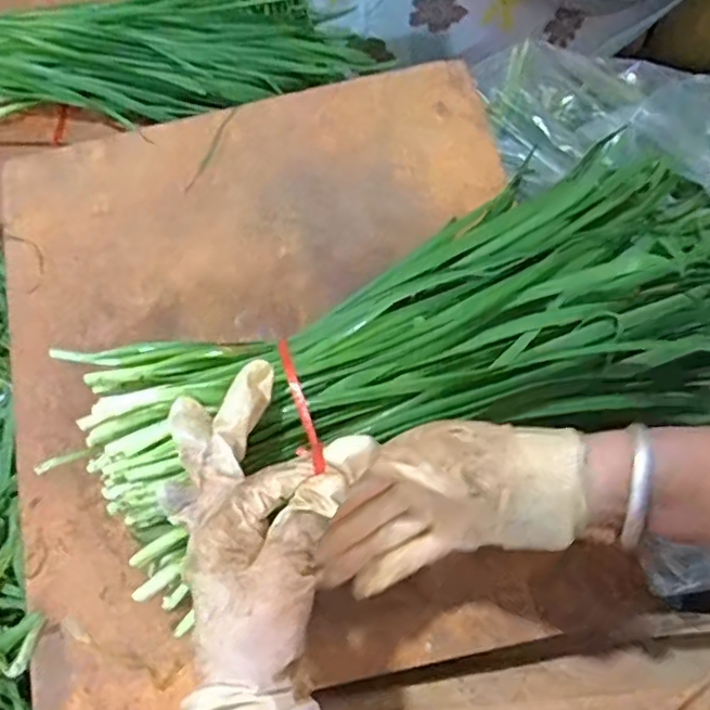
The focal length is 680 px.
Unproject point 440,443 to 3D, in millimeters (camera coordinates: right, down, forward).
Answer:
(40, 42, 319)

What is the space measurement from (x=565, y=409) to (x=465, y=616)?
14.0 cm

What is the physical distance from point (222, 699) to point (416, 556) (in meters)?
0.128

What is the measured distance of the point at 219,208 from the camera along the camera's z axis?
52.7 cm

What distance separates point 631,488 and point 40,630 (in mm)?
358

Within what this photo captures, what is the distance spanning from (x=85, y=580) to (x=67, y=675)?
0.187ft

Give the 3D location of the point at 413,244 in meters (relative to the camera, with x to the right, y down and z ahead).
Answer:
(0.044, -0.082, 0.510)

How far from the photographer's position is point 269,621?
284 millimetres

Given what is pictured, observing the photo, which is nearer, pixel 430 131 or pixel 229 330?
pixel 229 330

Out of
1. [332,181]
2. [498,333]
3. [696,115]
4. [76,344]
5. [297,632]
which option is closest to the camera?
[297,632]

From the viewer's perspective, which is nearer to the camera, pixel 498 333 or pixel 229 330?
pixel 498 333

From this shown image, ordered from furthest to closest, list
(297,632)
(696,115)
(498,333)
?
(696,115) → (498,333) → (297,632)

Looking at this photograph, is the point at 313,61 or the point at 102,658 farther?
the point at 313,61

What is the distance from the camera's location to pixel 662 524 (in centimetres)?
31.4

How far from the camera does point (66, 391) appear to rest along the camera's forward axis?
46.9 cm

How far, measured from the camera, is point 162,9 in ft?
2.438

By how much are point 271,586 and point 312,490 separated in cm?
4.8

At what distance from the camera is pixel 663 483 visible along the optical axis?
1.012ft

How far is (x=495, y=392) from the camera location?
38.1cm

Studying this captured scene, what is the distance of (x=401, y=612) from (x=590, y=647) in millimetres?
129

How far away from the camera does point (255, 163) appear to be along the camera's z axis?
0.538 meters

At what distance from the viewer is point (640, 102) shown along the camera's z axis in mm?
704

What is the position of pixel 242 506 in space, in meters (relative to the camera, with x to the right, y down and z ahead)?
(-0.052, 0.070, 0.308)
